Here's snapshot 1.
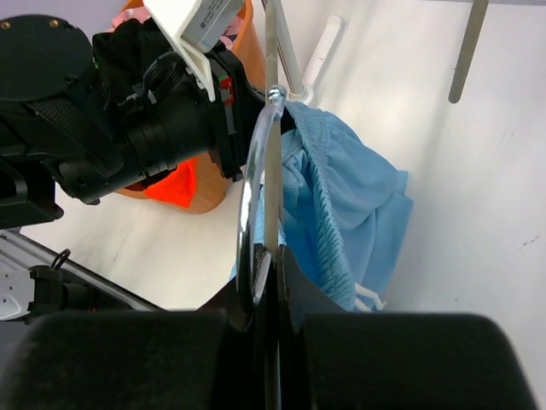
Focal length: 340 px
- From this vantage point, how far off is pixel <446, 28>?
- 593 millimetres
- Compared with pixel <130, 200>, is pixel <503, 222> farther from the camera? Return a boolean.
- false
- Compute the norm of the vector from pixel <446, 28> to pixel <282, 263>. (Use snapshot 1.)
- 660 millimetres
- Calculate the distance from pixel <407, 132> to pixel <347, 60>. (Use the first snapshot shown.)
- 191 millimetres
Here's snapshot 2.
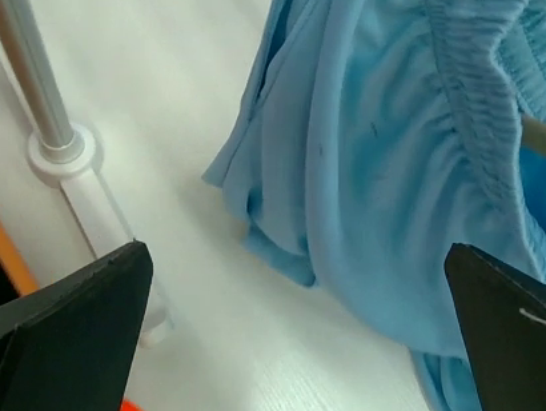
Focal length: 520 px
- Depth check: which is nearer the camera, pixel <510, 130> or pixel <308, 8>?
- pixel <510, 130>
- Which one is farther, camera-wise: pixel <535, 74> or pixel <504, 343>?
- pixel <535, 74>
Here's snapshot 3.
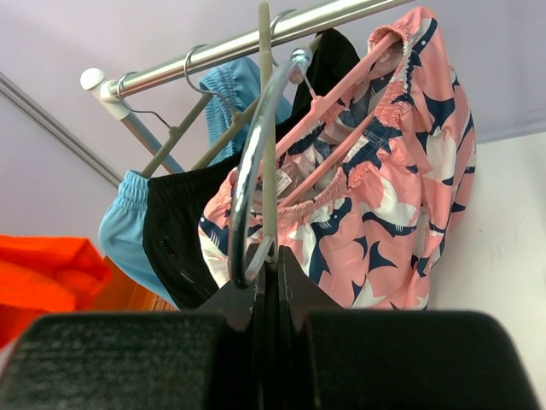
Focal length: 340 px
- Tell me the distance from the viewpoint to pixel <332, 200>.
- 344 millimetres
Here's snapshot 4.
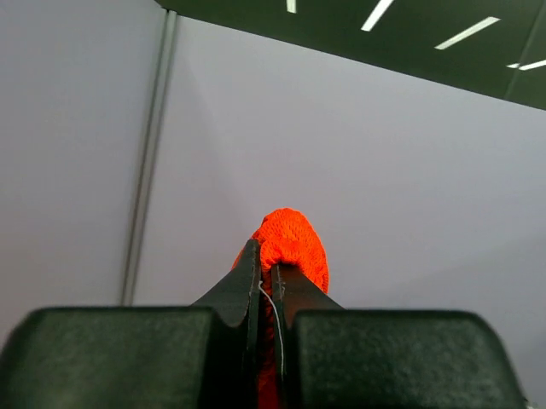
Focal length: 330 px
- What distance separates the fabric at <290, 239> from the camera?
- 126 millimetres
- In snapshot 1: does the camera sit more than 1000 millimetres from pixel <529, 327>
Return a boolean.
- false
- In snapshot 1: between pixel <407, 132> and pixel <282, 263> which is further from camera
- pixel <407, 132>
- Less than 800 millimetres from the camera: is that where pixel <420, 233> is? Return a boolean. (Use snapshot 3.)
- true
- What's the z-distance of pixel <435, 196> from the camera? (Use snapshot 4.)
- 707 millimetres
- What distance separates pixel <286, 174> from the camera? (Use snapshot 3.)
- 358 millimetres
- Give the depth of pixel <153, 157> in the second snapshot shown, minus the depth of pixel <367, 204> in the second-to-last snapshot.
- 115 millimetres
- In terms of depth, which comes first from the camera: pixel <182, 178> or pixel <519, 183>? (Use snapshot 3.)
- pixel <182, 178>
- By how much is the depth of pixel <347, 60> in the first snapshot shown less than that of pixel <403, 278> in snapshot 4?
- 125 millimetres
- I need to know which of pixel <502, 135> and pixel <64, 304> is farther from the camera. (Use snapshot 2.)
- pixel <502, 135>
